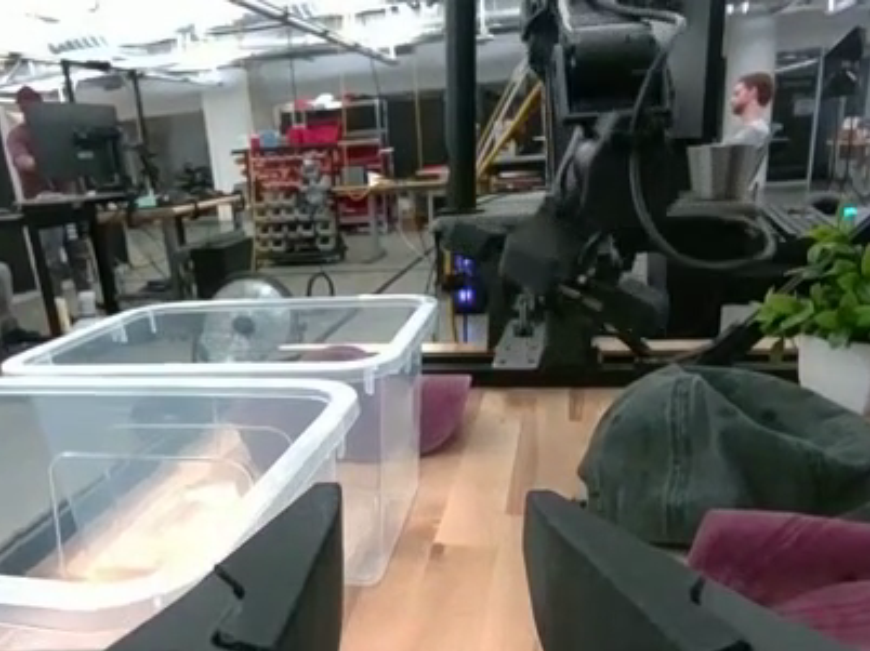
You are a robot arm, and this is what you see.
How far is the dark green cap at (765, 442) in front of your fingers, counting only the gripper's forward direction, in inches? 12.2 inches more.
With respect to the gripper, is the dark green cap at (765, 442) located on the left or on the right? Right, that's it.
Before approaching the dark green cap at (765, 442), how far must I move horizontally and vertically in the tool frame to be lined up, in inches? Move 9.2 inches to the right and 4.8 inches down.
